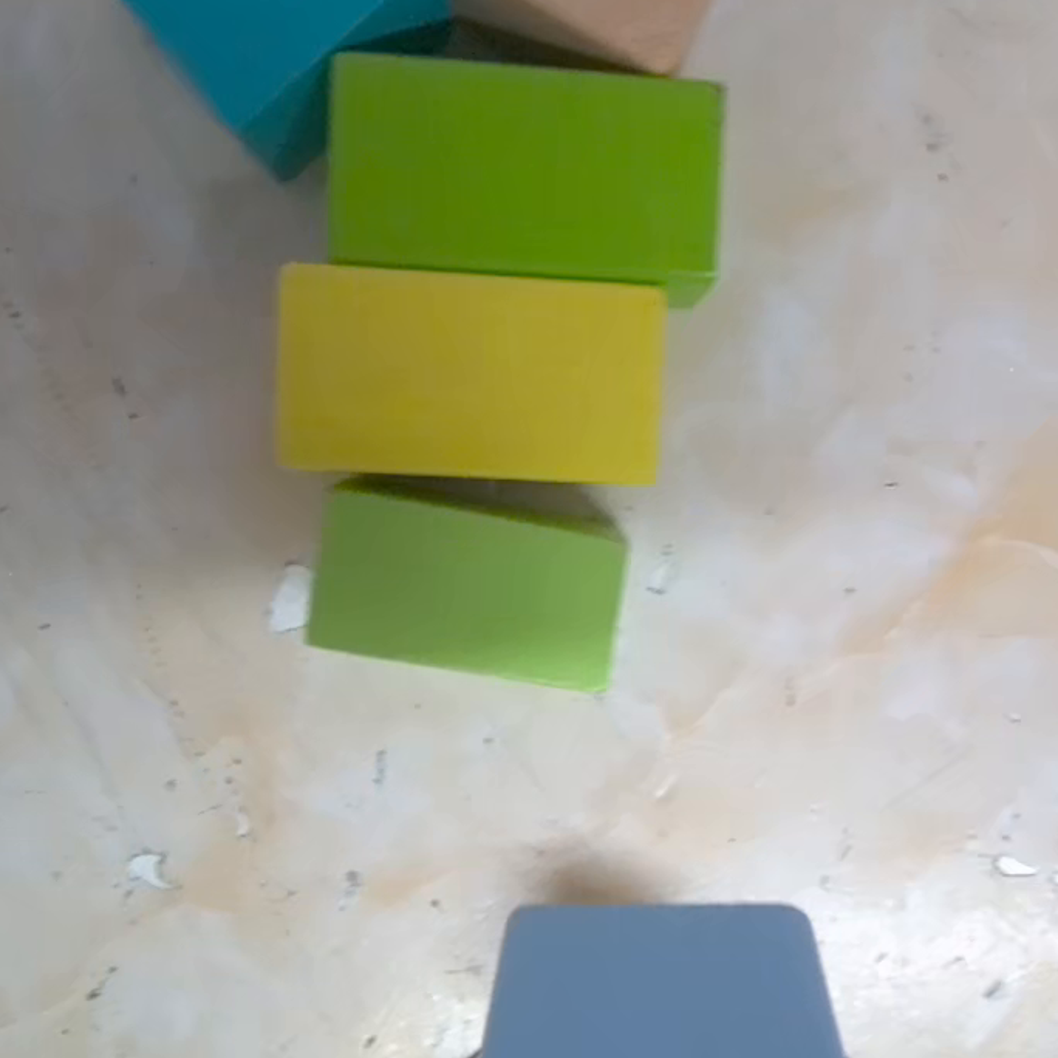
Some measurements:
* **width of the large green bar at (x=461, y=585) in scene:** 25 millimetres
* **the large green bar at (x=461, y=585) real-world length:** 48 millimetres
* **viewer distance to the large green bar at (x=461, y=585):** 167 millimetres
